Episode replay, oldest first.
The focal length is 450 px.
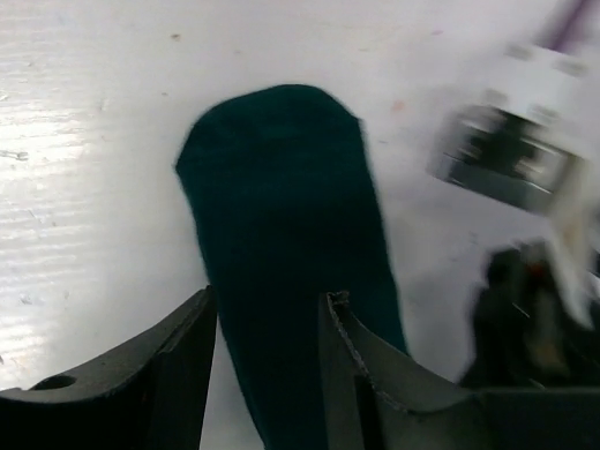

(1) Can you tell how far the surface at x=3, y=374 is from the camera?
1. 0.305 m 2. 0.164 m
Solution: 2.
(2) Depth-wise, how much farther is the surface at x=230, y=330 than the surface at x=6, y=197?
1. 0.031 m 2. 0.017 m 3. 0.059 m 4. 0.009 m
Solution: 1.
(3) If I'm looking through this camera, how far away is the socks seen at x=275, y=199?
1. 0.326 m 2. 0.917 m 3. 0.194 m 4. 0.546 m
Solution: 3.
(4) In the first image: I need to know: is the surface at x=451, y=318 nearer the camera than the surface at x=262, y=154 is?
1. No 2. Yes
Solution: 1.
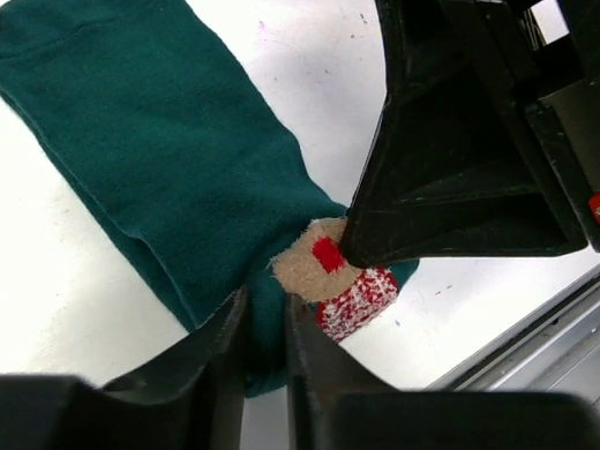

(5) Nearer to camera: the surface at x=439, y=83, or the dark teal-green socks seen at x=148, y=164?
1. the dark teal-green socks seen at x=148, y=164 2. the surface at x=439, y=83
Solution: 2.
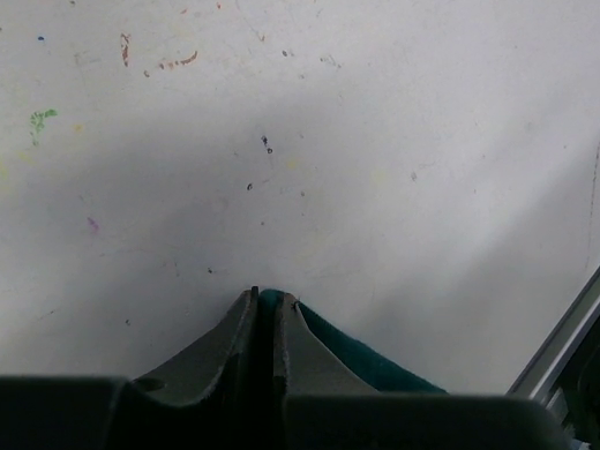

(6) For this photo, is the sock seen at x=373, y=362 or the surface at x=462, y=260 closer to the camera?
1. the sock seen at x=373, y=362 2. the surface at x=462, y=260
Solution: 1.
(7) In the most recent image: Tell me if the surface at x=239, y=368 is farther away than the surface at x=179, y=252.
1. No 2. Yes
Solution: 1.
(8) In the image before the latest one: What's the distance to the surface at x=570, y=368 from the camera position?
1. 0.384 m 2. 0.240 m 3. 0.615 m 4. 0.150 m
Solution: 2.
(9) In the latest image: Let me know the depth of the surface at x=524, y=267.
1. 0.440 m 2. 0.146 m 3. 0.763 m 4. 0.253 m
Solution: 4.
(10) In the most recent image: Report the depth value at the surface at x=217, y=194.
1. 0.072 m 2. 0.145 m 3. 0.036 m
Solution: 2.
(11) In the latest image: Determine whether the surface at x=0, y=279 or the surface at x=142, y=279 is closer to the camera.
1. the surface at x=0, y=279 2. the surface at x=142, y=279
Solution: 1.
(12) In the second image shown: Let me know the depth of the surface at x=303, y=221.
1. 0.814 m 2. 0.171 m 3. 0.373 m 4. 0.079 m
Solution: 2.
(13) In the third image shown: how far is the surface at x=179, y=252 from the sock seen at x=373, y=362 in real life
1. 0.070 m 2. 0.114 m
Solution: 1.
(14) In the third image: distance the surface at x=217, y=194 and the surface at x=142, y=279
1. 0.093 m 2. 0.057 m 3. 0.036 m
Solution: 3.
